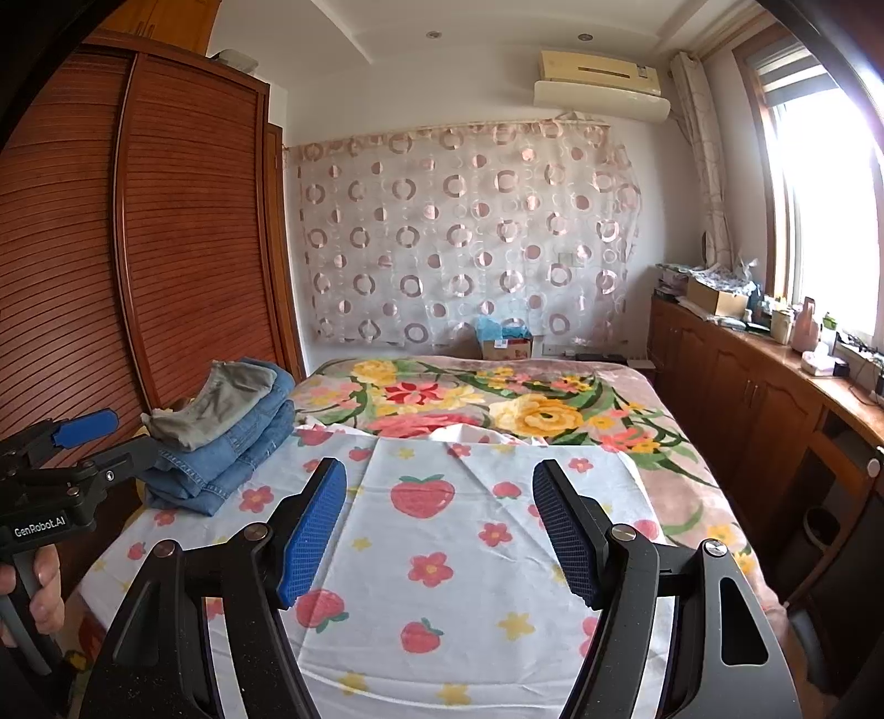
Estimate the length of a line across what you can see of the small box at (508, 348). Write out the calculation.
Actual span ≈ 29.3 cm
Edges: (481, 350), (531, 348)
Span in the image = √((531 − 481)² + (350 − 348)²) = 50 px
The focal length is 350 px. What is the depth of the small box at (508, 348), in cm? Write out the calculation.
Depth = focal length × actual span ÷ span in the image = 350 × 29.3 ÷ 50 = 205.1 cm
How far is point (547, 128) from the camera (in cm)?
165.7
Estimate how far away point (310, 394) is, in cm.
125.4
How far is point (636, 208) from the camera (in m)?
1.745
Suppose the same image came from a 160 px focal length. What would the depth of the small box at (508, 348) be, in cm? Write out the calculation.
Depth = focal length × actual span ÷ span in the image = 160 × 29.3 ÷ 50 = 93.8 cm
